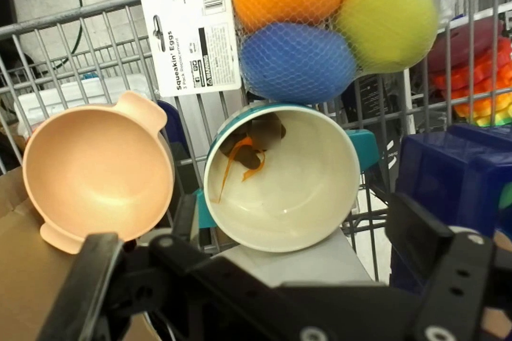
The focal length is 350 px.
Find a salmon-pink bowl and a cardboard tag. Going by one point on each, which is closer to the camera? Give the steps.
Salmon-pink bowl: at (98, 162), depth ≈ 32.5 cm
Cardboard tag: at (191, 24), depth ≈ 27.3 cm
Depths: 27.3 < 32.5
Closer to the camera: cardboard tag
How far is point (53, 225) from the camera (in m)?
0.291
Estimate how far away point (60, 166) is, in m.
0.313
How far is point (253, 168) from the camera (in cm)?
32.1
